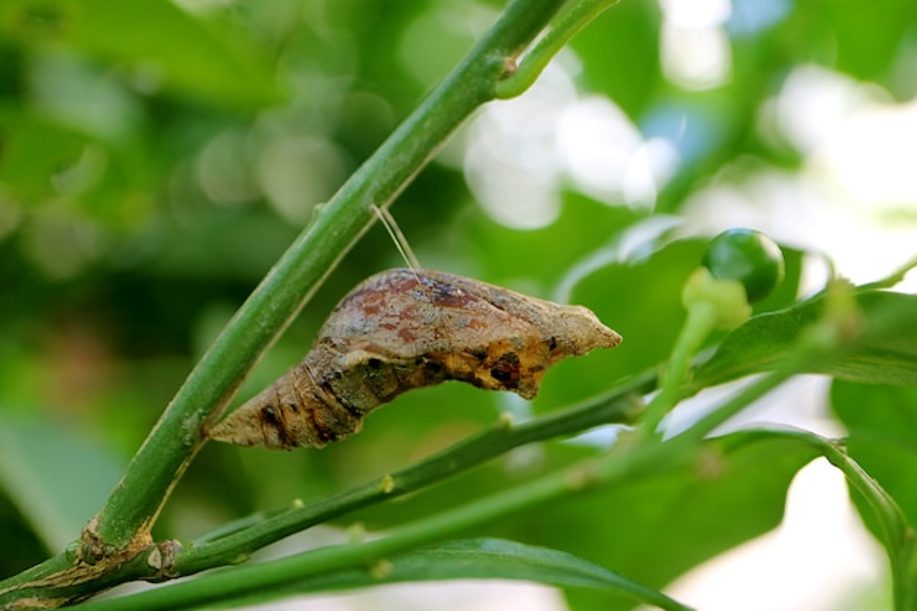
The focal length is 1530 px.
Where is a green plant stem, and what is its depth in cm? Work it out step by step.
Pixel: (415, 476)
Edges: (173, 569), (652, 384)
Apparent span = sqrt((652 - 173)^2 + (569 - 384)^2) = 513 px
Real span ≈ 4.1 cm
Distance from the camera = focal length * real span / apparent span = 1530 * 4.1 / 513 = 12.2 cm
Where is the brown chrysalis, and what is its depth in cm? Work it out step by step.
Pixel: (412, 355)
Edges: (210, 431), (585, 308)
Apparent span = sqrt((585 - 210)^2 + (431 - 308)^2) = 395 px
Real span ≈ 3.1 cm
Distance from the camera = focal length * real span / apparent span = 1530 * 3.1 / 395 = 12.0 cm
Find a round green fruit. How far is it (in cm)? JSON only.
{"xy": [746, 261], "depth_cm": 10.7}
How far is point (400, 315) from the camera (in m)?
0.12
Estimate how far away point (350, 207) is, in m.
0.12
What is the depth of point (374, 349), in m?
0.12
